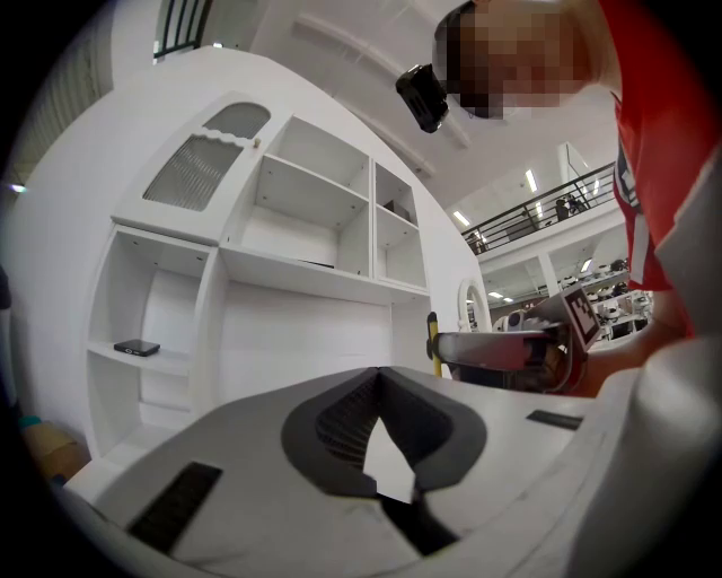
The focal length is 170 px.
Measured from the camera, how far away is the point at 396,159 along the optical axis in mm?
1313

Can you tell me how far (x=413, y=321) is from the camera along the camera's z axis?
0.664 metres

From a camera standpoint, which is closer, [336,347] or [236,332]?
[236,332]

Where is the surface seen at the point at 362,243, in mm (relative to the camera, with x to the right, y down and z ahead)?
(-3, -150, 549)

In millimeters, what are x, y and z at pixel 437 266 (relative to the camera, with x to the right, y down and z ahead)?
(530, -157, 1165)

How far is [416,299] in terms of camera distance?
66.0cm

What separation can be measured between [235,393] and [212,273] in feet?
1.205

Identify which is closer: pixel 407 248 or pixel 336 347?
pixel 336 347

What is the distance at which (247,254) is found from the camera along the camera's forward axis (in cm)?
31.3

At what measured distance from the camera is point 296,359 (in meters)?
0.514

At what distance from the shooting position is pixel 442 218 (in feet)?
5.069

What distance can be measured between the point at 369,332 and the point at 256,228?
59.1 cm

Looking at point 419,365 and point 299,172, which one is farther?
point 419,365

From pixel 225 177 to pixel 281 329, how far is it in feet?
1.485

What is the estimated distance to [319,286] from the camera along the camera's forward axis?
0.507 m

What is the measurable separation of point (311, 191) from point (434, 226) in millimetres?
1175

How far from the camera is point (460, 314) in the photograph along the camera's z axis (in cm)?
121.7
